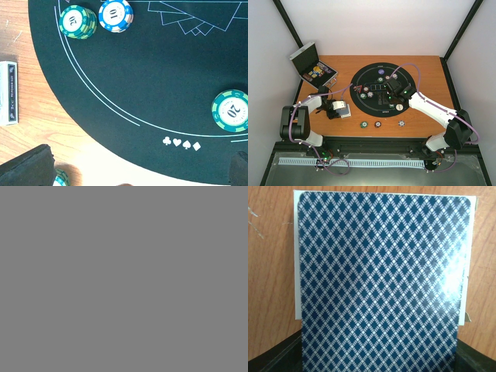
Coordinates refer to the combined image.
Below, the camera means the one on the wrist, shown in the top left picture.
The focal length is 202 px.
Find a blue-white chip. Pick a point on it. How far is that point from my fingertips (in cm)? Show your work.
Where the fingertips would meet: pixel (142, 159), depth ≈ 9.5 cm
Blue-white chip: pixel (116, 14), depth ≈ 23.7 cm
Forward = object depth − fingertip depth = 23.7 − 9.5 = 14.2 cm
Right of the fingertips ≈ -3.0 cm
Down from the fingertips ≈ -12.1 cm
Distance = √(forward² + right² + down²) = √(14.2² + (-3.0)² + (-12.1)²) = 18.9 cm
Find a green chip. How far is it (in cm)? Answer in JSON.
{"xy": [234, 110], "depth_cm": 19.5}
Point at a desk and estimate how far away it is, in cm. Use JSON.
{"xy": [17, 32], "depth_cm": 29.7}
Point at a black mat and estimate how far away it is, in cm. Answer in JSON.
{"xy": [181, 63], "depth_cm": 22.8}
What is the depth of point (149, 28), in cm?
24.0
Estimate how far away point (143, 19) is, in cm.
24.2
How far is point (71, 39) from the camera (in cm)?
26.9
